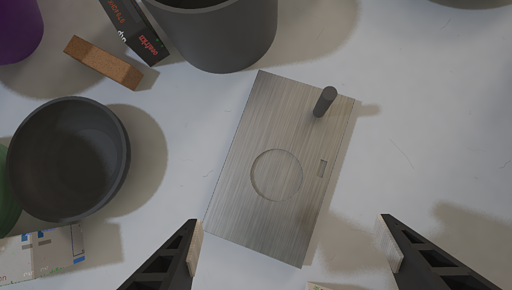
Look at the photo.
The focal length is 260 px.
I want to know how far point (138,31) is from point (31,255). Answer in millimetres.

~160 mm

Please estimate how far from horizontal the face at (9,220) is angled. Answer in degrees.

~89°

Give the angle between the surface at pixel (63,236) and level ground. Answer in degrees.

~90°

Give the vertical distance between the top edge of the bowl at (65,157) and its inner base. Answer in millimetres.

~22 mm

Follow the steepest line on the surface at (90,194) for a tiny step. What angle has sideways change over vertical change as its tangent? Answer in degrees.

~64°

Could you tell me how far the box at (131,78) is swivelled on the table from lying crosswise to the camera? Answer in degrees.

~29°

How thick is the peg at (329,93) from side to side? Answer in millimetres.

~9 mm

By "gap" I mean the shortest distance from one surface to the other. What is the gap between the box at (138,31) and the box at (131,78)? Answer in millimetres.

~8 mm

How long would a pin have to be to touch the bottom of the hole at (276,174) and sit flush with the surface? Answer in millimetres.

~3 mm

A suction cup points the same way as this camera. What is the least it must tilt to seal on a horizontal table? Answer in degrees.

~10°

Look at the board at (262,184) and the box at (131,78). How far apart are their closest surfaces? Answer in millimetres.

~94 mm

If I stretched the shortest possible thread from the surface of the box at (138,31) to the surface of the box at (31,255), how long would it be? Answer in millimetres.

~138 mm

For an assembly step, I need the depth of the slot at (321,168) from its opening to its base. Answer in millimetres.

~3 mm

